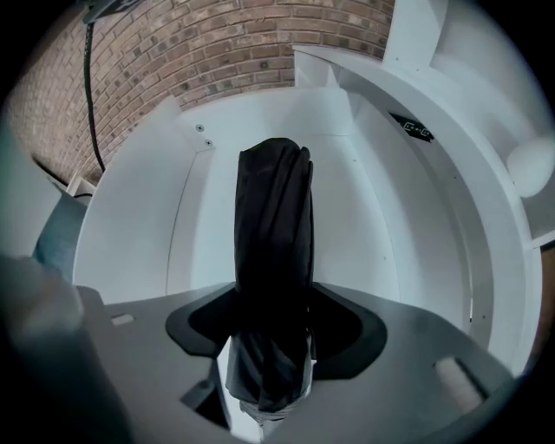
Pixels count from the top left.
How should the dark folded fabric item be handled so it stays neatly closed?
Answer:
Grip it gently but firmly around its middle so the folds stay together.
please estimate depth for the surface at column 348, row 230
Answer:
0.137 m
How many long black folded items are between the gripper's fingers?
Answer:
There is one.
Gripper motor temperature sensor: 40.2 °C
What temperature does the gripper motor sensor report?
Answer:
40.2 °C
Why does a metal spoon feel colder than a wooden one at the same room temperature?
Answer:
Metal conducts heat away from your hand faster than wood does.
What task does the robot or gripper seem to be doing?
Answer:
Placing or picking up an item in a drawer
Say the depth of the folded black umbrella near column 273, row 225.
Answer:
0.089 m
